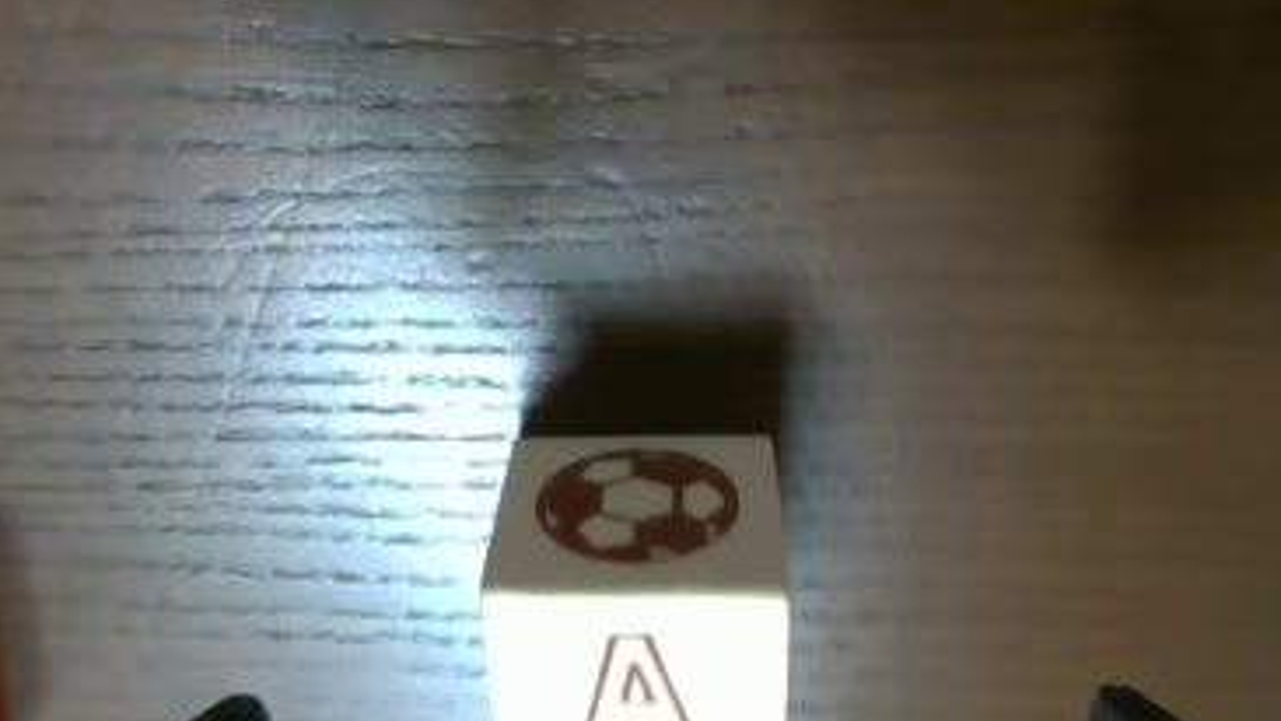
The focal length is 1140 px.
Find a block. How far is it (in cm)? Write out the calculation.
Position in the image: (635, 575)
Endpoints: (484, 621), (789, 621)
Size in the image = 789 - 484 = 305 px
Real size ≈ 3.0 cm
Distance from the camera = focal length · real size / size in the image = 1140 · 3.0 / 305 = 11.2 cm
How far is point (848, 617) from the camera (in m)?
0.147
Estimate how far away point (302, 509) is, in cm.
14.1
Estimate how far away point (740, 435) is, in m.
0.135
